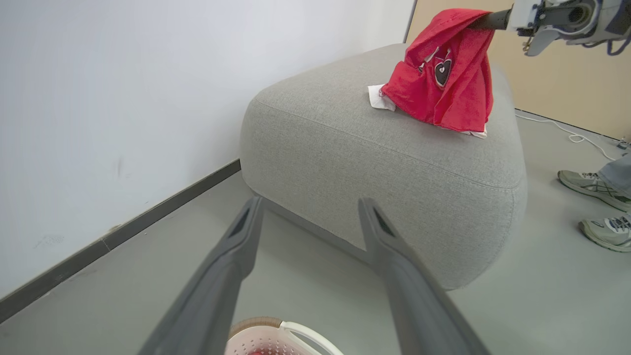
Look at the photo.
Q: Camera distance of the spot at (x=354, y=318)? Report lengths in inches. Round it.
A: 20 inches
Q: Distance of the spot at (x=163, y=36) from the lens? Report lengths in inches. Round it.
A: 19 inches
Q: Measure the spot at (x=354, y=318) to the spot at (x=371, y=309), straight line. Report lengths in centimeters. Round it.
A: 5 centimeters
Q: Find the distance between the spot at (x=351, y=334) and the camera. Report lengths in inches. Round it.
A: 19 inches
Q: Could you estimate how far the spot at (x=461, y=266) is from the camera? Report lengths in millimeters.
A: 406 millimeters
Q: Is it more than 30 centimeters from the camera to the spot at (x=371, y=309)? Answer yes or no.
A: yes
